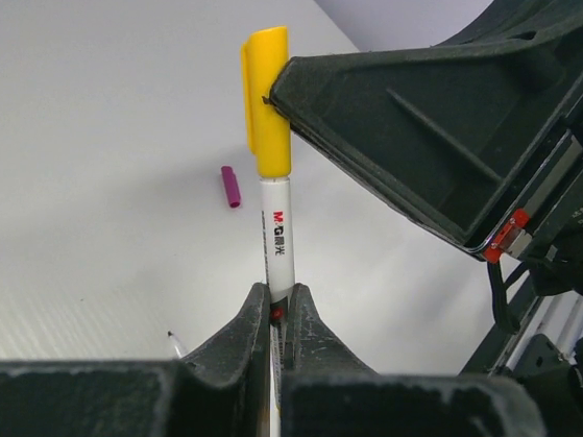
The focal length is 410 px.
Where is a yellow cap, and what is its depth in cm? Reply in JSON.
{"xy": [265, 50], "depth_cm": 11.3}
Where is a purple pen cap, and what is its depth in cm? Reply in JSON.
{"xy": [231, 181], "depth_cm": 38.9}
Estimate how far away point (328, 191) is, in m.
0.454
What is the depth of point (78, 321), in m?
0.277
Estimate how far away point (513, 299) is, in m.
0.507
